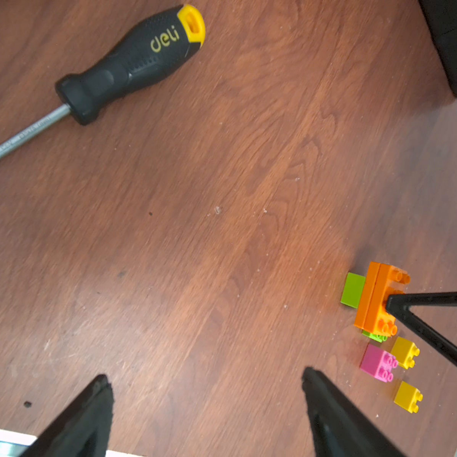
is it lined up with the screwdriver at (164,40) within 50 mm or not no
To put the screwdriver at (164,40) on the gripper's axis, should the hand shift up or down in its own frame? up
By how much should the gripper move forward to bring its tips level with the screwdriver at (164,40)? about 4.0 in
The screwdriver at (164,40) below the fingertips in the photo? no
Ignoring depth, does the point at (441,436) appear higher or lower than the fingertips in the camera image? lower
